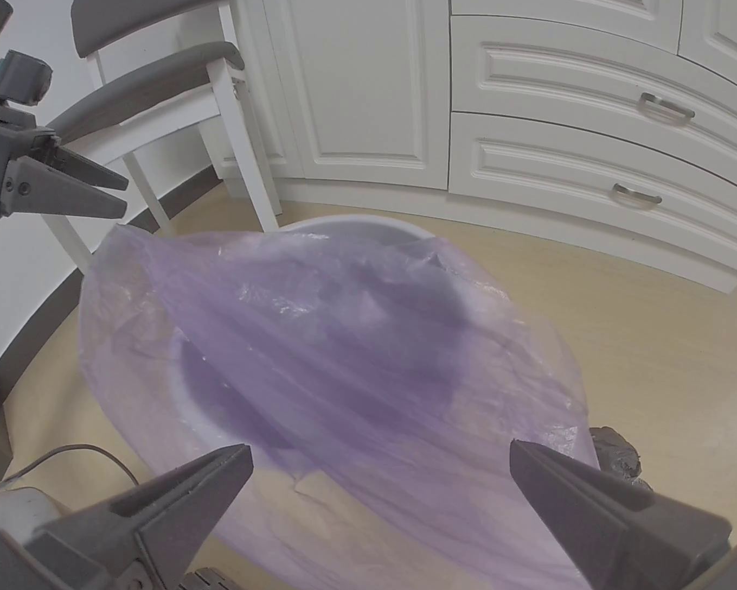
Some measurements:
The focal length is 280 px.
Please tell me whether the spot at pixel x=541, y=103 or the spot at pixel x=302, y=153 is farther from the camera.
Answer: the spot at pixel x=302, y=153
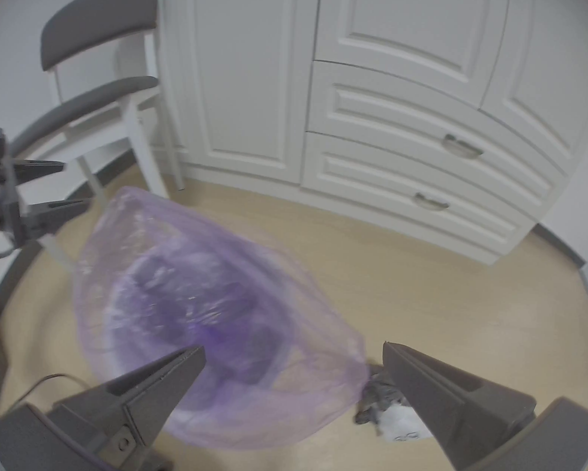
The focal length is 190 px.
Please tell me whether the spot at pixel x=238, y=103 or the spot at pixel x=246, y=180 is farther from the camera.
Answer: the spot at pixel x=246, y=180
